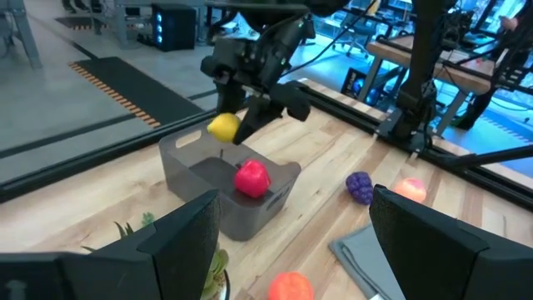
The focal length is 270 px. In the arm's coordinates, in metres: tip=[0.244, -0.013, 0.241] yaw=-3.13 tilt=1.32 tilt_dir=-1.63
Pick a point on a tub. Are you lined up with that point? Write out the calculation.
Tub: at (229, 185)
Going straight down, the gripper lands: below the image
Error right in the image ≈ -0.019 m
Error up in the image ≈ 0.280 m
Image right, in the arm's axes = (cos(yaw), sin(yaw)) = (cos(-3.13), sin(-3.13)) = (-1.000, -0.012)
Image up, in the arm's axes = (-sin(yaw), cos(yaw)) = (0.012, -1.000)
Move = error right * image right + error up * image up = -0.019 * (-1.000, -0.012) + 0.280 * (0.012, -1.000) = (0.022, -0.280) m
New position = tip + move = (0.244, -0.013) + (0.022, -0.280) = (0.266, -0.293) m
Length of the move = sqrt(0.022^2 + (-0.280)^2) = 0.281 m
Lined up (within 0.02 m)? 0.281 >= 0.02, so no
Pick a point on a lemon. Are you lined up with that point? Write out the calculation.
Lemon: at (222, 126)
Going straight down, the gripper lands: below the image
Error right in the image ≈ -0.047 m
Error up in the image ≈ 0.257 m
Image right, in the arm's axes = (cos(yaw), sin(yaw)) = (cos(-3.13), sin(-3.13)) = (-1.000, -0.012)
Image up, in the arm's axes = (-sin(yaw), cos(yaw)) = (0.012, -1.000)
Move = error right * image right + error up * image up = -0.047 * (-1.000, -0.012) + 0.257 * (0.012, -1.000) = (0.050, -0.256) m
New position = tip + move = (0.244, -0.013) + (0.050, -0.256) = (0.294, -0.269) m
Length of the move = sqrt(0.050^2 + (-0.256)^2) = 0.261 m
Lined up (within 0.02 m)? 0.261 >= 0.02, so no
